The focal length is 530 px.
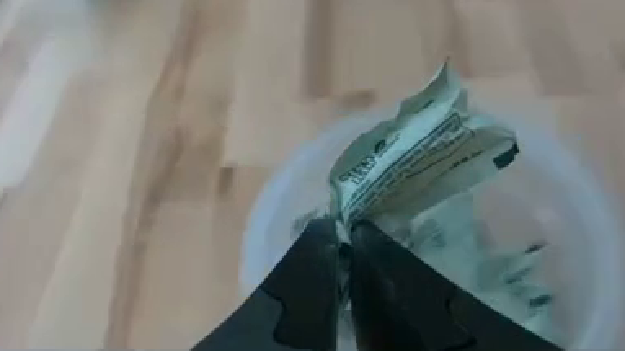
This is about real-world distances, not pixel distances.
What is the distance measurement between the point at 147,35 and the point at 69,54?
0.212ft

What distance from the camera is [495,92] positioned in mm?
287

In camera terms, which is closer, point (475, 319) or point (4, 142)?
point (475, 319)

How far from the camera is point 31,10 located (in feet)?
1.45

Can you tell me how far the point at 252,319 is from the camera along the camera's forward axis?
6.6cm

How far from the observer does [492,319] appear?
0.07 metres

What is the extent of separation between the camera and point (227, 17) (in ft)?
1.24

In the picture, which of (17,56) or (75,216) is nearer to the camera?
(75,216)

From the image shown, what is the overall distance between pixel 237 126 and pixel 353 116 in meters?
0.07

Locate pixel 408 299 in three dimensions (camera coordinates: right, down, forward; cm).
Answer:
(1.3, 1.7, 7.3)

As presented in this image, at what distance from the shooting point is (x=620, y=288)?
21.6 centimetres

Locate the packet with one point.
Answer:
(351, 208)

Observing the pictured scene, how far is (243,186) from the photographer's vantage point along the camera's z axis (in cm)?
28.5

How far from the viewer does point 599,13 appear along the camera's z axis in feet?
0.99

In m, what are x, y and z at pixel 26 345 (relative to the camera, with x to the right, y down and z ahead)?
(-0.140, 0.083, 0.257)

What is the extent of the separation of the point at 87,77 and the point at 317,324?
357 millimetres

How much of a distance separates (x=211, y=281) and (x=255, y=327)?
0.654ft
